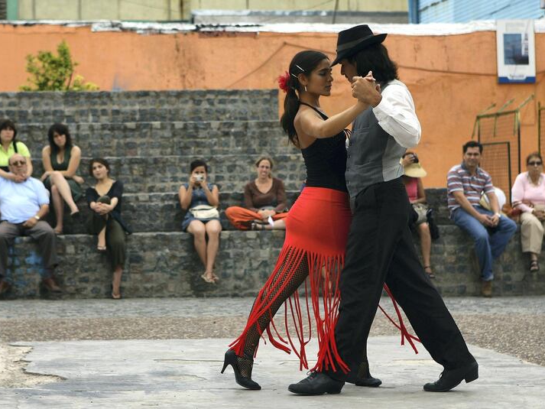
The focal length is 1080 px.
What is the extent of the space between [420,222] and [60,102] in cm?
603

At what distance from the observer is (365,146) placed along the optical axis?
5.15m

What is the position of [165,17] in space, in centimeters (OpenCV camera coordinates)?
(-242, -423, 2431)

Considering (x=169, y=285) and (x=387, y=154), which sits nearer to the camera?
(x=387, y=154)

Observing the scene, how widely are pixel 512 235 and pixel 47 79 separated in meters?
7.72

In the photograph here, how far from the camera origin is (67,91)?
15.3m

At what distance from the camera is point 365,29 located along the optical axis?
17.0 ft

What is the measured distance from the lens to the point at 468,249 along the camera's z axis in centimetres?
1181

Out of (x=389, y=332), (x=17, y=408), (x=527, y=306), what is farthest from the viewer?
(x=527, y=306)

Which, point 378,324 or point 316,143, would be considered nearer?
point 316,143

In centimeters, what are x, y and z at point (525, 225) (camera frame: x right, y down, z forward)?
(278, 23, 1184)

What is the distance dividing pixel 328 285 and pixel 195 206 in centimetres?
652

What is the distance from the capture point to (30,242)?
11.3 metres

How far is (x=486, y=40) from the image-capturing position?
59.6 feet

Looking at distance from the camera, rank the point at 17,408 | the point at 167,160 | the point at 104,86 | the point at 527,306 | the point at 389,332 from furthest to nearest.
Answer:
the point at 104,86
the point at 167,160
the point at 527,306
the point at 389,332
the point at 17,408

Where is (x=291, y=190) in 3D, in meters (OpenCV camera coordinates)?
(0.24, -0.17, 13.52)

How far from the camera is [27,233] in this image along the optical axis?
11349 millimetres

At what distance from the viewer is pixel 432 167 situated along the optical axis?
1788 centimetres

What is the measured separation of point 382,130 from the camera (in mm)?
5126

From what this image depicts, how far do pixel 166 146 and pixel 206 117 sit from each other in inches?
38.3

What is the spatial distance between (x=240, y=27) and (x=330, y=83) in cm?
1239

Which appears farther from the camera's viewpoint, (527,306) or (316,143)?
(527,306)

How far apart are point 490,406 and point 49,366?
2.53 m
